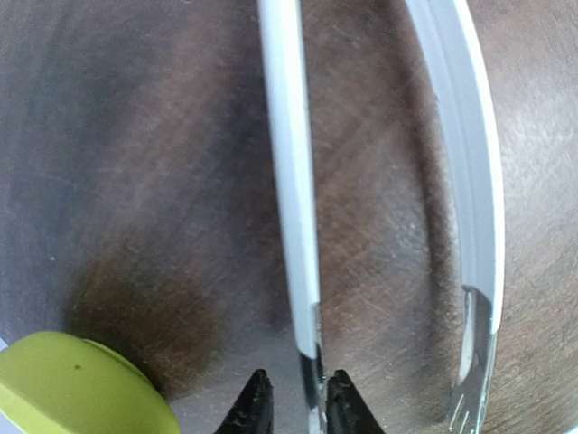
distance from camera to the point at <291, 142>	2.7 inches
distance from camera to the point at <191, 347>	4.3 inches
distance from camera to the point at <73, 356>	3.5 inches
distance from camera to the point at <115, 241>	3.5 inches
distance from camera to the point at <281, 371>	4.4 inches
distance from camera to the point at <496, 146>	2.4 inches
